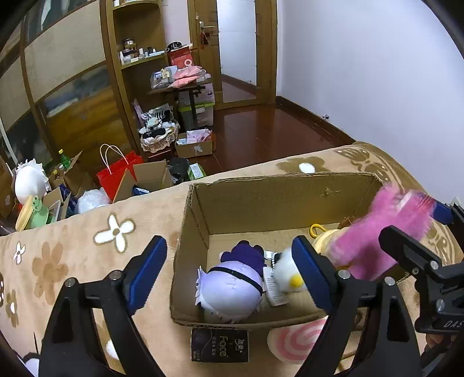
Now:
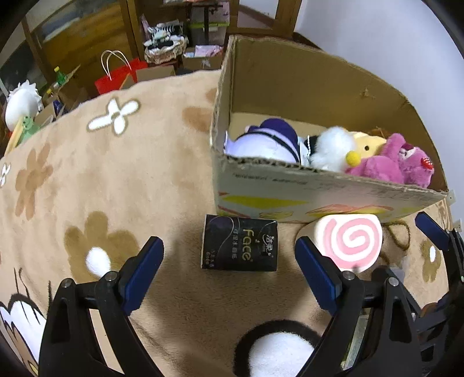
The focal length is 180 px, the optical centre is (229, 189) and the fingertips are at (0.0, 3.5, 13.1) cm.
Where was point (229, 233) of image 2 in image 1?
[208, 340]
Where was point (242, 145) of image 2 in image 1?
[208, 283]
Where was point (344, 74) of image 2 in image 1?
[301, 185]
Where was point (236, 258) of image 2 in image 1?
[215, 355]
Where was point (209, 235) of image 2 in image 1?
[194, 342]
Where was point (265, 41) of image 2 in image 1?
[220, 182]
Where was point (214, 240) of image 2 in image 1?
[197, 346]
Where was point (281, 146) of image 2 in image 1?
[239, 279]
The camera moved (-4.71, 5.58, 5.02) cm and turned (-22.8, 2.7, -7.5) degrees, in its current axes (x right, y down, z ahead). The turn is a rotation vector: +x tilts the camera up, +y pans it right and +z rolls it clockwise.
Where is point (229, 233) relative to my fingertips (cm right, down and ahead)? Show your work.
Same point in image 1: (208, 340)
Lens distortion: too large to triangulate
Depth ≈ 14.3 cm
Right of the camera = (x - centre x) × depth / focal length = (229 - 229) × 14.3 / 180 = 0.0 cm
Down from the camera = (y - centre y) × depth / focal length = (233 - 189) × 14.3 / 180 = 3.5 cm
From the fingertips = (right, down, depth) - fingertips = (0.0, 3.5, 14.3) - (0.0, 3.5, 13.1) = (0.0, 0.0, 1.2) cm
Between the fingers? maybe
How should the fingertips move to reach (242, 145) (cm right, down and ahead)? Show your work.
Same point in image 1: (208, 283)
Lens distortion: too large to triangulate
Depth ≈ 13.9 cm
Right of the camera = (x - centre x) × depth / focal length = (242 - 229) × 13.9 / 180 = 1.0 cm
Down from the camera = (y - centre y) × depth / focal length = (145 - 189) × 13.9 / 180 = -3.4 cm
From the fingertips = (right, down, depth) - fingertips = (1.0, -3.4, 13.9) - (0.0, 3.5, 13.1) = (1.0, -6.9, 0.8) cm
Between the fingers? no
